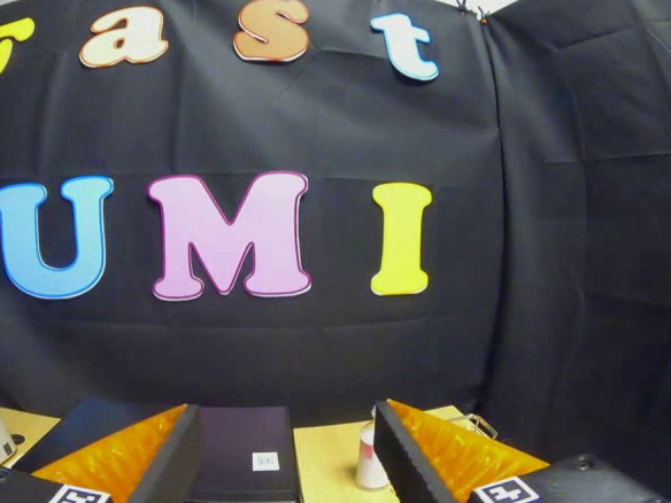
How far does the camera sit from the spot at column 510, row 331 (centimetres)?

94.2 centimetres

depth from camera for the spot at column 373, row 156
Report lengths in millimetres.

810 millimetres

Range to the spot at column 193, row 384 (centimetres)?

73.8 centimetres

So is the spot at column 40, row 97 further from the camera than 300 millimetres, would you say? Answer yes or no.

yes

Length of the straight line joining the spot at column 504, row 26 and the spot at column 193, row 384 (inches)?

55.0 inches

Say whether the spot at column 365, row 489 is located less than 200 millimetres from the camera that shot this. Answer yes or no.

no

